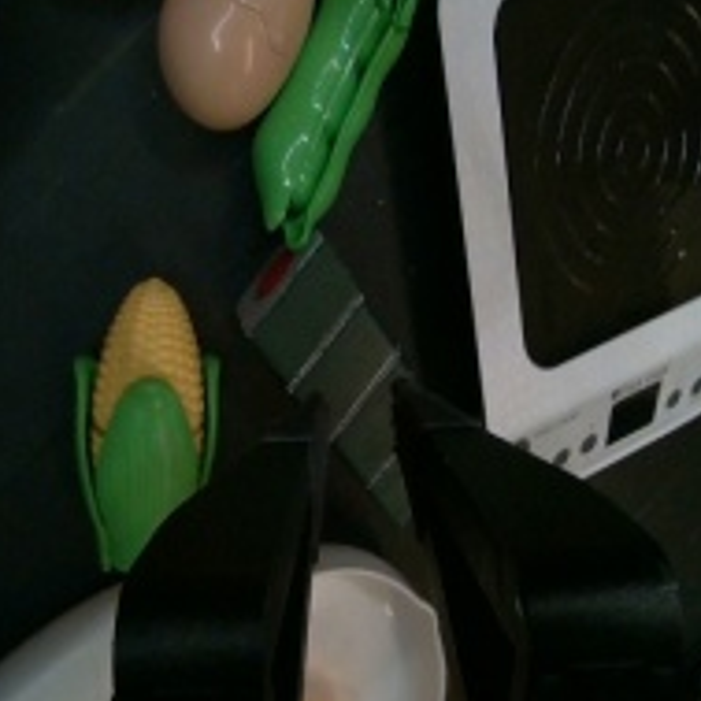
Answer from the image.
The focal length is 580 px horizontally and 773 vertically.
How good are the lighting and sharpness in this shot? The scene is dimly lit and the image is somewhat soft and blurry.
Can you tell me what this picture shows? Black gripper jaws reach over a dark surface with a toy corn cob, a brown egg, a green pea pod, a flat dark green striped piece, white dishes and a toy stove with a white frame.
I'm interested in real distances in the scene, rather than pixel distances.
Based on this photo, what's the distance between point column 369, row 688 and point column 64, row 465? Straight line: 156 millimetres.
what depth is point column 298, row 16 at 184 millimetres from the camera.
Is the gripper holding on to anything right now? Nothing clearly; the jaws look open
How far is the spot near column 317, row 346 from the corn near column 146, row 409? Around 59 millimetres.
